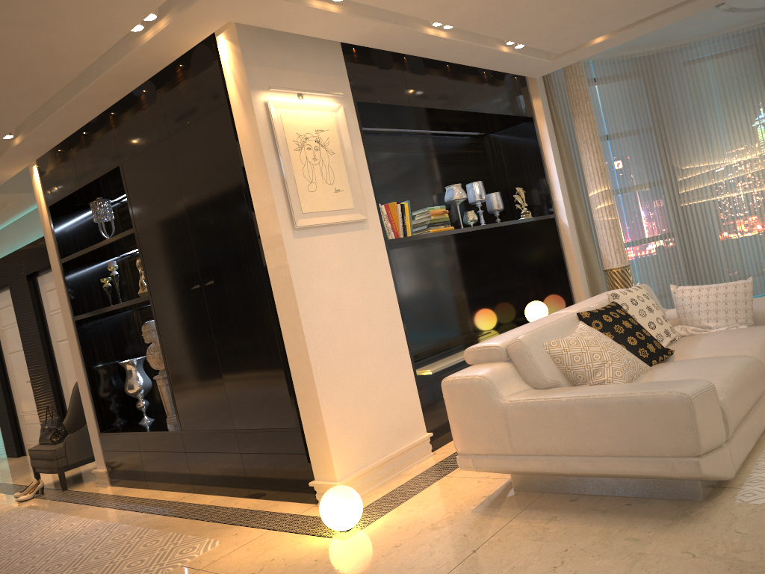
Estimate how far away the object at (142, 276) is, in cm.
496.2
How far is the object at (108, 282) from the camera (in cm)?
521.4
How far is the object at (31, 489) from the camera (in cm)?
558.3
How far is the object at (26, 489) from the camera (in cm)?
573.7
